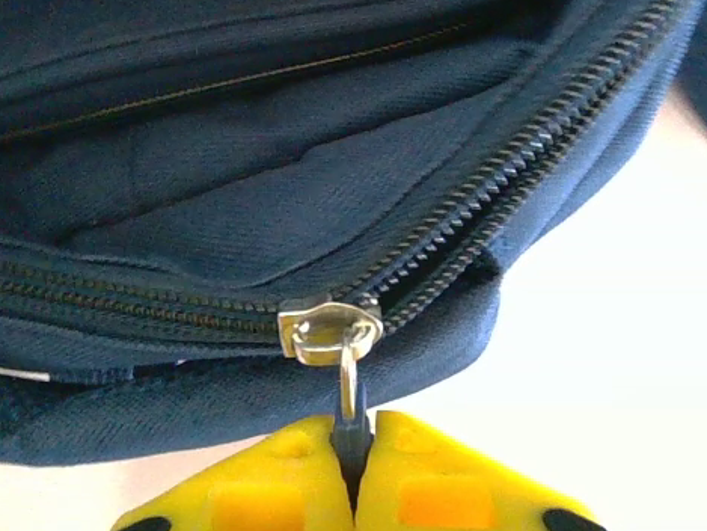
How far away does the slider at <329, 331> sit from the point where this was shot? (Unit: mm)
Answer: 100 millimetres
Estimate the distance between the camera and the point at <55, 313>. (Unit: mm)
Answer: 122 millimetres
what depth is the point at <312, 444> at
(Unit: mm)
Answer: 83 millimetres
Give an estimate of the distance between the point at <312, 444> and the slider at <329, 331>. (Unit: mm)
Answer: 22 millimetres
Report the depth value at the point at <549, 275>. (Unit: mm)
Answer: 253 millimetres
